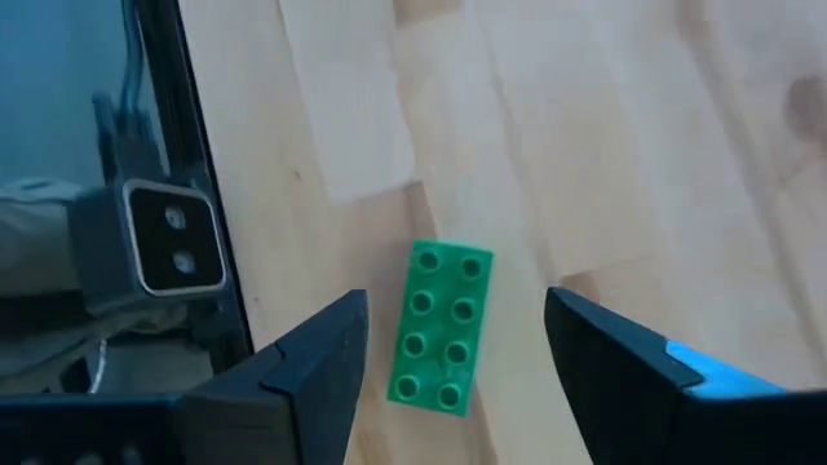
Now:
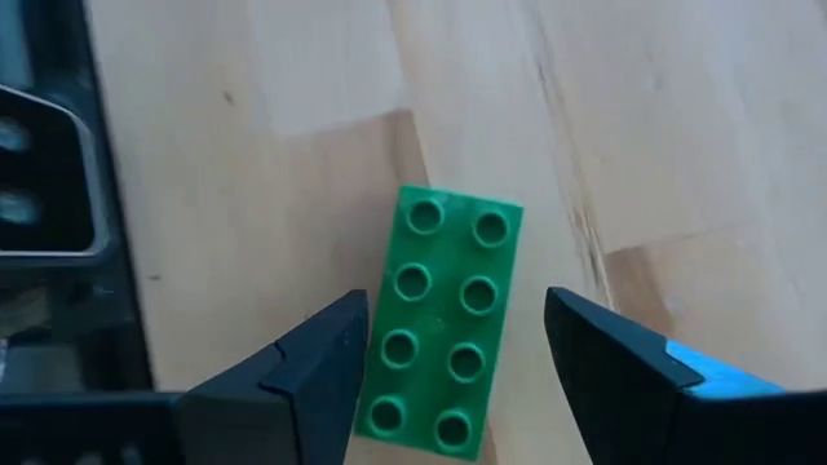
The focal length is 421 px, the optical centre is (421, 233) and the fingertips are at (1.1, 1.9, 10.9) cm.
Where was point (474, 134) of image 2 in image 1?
[466, 198]
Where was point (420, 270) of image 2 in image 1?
[426, 295]
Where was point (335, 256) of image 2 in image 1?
[372, 285]
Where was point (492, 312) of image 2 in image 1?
[472, 321]
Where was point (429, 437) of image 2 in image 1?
[435, 400]
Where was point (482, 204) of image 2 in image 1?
[465, 253]
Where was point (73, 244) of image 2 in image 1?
[211, 281]
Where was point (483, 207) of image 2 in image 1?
[466, 255]
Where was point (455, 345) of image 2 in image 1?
[449, 343]
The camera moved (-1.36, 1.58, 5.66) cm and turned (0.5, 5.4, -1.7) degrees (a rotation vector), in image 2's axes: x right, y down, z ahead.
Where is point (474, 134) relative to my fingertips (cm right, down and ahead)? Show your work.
Match in image 1: (466, 198)
Lens distortion: small
Without the rotation = (466, 198) rotated by (-0.5, -5.4, 1.7) degrees = (427, 203)
Parallax in y = 203 - 134 = 69 px
Pixels from centre = 203 - 233 = -30 px
Depth = (focal length × move down - pixels from centre × move ahead) / parallax = (421 × 1.58 - (-30) × 5.66) / 69 = (665.18 - (-169.8)) / 69 = 834.98 / 69 = 12.1 cm
Right of the camera = (x - centre x) × depth / focal length = (474 - 421) × 12.1 / 421 = 1.5 cm
Down from the camera = (y - centre y) × depth / focal length = (134 - 233) × 12.1 / 421 = -2.8 cm
From the fingertips = (right, down, depth) - fingertips = (1.5, -2.8, 12.1) - (1.1, 1.9, 10.9) = (0.4, -4.7, 1.2) cm
Is that point where the fingertips would close? no
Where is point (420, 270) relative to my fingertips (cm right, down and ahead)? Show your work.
Match in image 1: (426, 295)
Lens distortion: small
Without the rotation = (426, 295) rotated by (-0.5, -5.4, 1.7) degrees = (384, 299)
Parallax in x = 384 - 420 = -36 px
Pixels from centre = 384 - 421 = -37 px
Depth = (focal length × move right - pixels from centre × move ahead) / parallax = (421 × (-1.36) - (-37) × 5.66) / (-36) = (-572.56 - (-209.42)) / (-36) = -363.14 / (-36) = 10.1 cm
Right of the camera = (x - centre x) × depth / focal length = (420 - 421) × 10.1 / 421 = 0.0 cm
Down from the camera = (y - centre y) × depth / focal length = (270 - 233) × 10.1 / 421 = 0.9 cm
From the fingertips = (right, down, depth) - fingertips = (0.0, 0.9, 10.1) - (1.1, 1.9, 10.9) = (-1.1, -1.0, -0.8) cm
Is that point where the fingertips would close? maybe
